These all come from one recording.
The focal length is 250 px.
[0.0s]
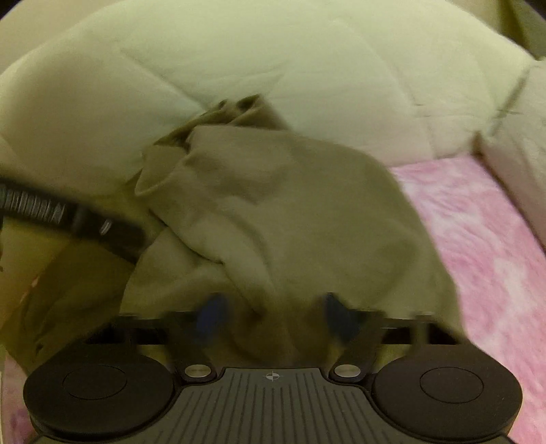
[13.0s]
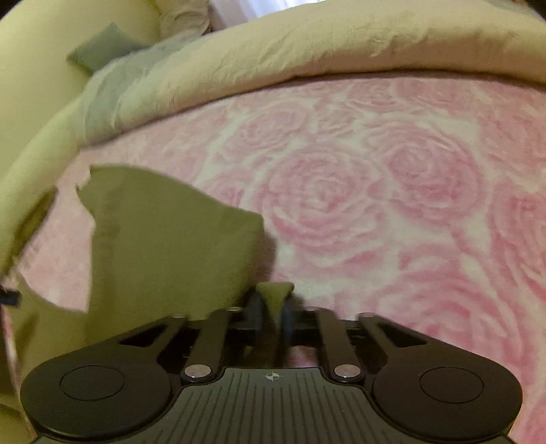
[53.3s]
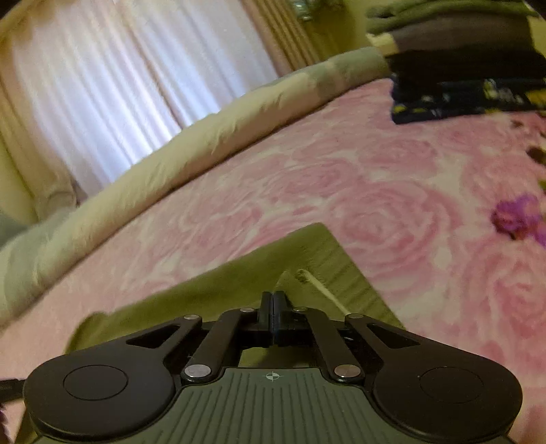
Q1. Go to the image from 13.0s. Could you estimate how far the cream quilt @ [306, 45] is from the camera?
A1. ~0.329 meters

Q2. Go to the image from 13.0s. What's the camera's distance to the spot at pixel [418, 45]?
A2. ~0.243 meters

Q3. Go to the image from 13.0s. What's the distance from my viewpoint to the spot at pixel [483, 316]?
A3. ~0.105 meters

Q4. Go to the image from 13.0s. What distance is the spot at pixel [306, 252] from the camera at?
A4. ~0.181 meters

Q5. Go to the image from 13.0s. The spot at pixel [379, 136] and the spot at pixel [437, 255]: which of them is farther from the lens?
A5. the spot at pixel [379, 136]

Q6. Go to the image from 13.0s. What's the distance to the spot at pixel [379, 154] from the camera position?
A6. ~0.214 meters

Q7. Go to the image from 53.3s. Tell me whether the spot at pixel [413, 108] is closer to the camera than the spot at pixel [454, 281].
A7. no

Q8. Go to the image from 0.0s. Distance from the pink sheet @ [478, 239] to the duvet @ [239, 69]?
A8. ~0.308 meters

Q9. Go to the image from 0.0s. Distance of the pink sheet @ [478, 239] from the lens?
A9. ~0.211 meters

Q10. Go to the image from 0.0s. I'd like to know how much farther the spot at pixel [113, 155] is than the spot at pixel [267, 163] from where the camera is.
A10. ~0.036 meters

